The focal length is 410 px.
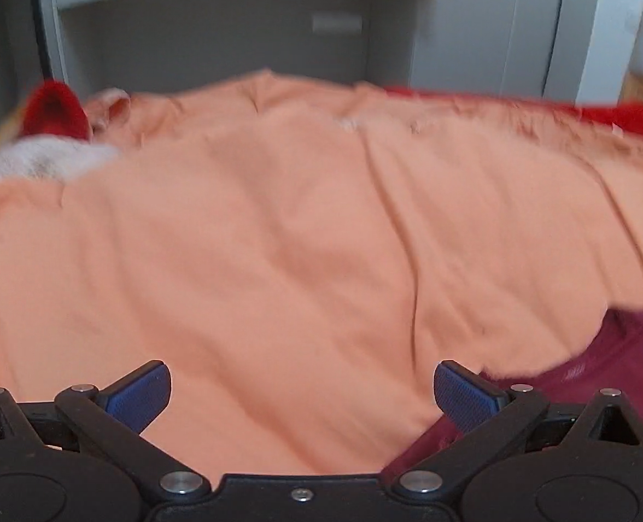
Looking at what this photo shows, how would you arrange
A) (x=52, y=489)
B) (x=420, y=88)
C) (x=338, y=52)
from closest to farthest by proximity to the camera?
(x=52, y=489), (x=420, y=88), (x=338, y=52)

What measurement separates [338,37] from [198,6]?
0.711 m

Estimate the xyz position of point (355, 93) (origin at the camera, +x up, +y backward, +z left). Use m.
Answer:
(0.417, -0.953, -0.086)

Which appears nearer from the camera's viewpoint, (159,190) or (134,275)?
(134,275)

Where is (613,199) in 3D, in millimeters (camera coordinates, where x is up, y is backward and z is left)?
(86, -466, -417)

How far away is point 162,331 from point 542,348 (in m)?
0.302

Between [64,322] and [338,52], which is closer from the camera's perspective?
[64,322]

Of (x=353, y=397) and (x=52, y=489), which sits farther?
(x=353, y=397)

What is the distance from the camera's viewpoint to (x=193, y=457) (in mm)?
204

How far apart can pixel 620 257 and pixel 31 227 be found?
671 mm

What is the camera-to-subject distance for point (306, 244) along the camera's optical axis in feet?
1.182

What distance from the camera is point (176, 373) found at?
25.5cm

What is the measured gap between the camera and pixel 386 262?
347 mm

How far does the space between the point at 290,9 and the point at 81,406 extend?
79.76 inches

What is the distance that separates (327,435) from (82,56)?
67.69 inches

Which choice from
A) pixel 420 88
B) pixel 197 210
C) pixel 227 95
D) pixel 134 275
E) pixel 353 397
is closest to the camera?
pixel 353 397

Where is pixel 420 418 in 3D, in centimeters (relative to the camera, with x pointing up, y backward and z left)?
(-10.7, -25.7, -6.8)

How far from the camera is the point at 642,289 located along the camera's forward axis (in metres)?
0.343

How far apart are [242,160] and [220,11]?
1.605 m

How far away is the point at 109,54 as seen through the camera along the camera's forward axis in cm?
155.9

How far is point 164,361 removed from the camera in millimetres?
262

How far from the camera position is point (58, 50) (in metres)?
1.074

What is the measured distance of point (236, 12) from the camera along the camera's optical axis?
1.619m
